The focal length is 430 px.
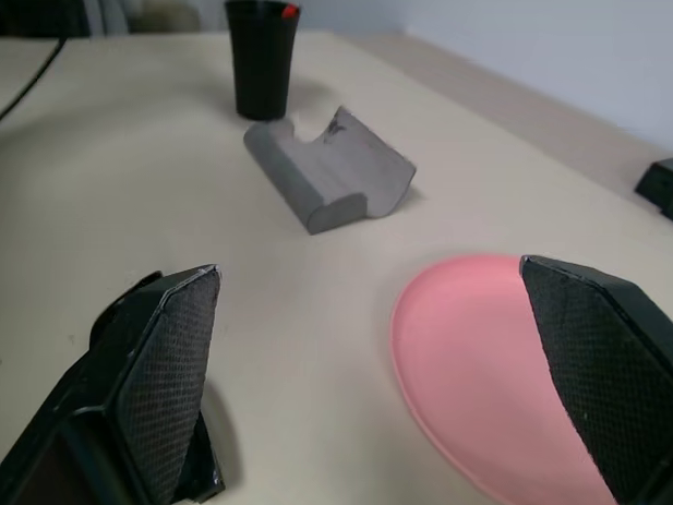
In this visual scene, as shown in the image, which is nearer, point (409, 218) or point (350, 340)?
point (350, 340)

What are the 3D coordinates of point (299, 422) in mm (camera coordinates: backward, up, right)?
(-248, -99, -22)

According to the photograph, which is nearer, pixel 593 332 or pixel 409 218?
pixel 593 332

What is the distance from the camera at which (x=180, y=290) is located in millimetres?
78

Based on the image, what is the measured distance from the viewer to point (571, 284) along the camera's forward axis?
82 millimetres

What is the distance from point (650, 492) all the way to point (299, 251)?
0.305 metres

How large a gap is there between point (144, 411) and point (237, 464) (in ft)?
0.628

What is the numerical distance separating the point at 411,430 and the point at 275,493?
83 millimetres

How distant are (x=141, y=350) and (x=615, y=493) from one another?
3.07 inches

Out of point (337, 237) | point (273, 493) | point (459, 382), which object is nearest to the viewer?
point (273, 493)

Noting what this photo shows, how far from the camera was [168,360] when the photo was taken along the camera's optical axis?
70mm

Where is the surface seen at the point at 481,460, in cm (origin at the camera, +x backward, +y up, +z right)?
(-23.3, -11.3, 7.9)

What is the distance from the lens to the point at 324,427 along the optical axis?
24.7 cm

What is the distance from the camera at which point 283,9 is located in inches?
18.50

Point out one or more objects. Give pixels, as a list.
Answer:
- whole cup (260, 57)

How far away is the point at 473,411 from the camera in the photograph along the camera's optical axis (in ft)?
0.840

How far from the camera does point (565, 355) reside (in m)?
0.083

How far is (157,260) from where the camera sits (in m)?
0.331
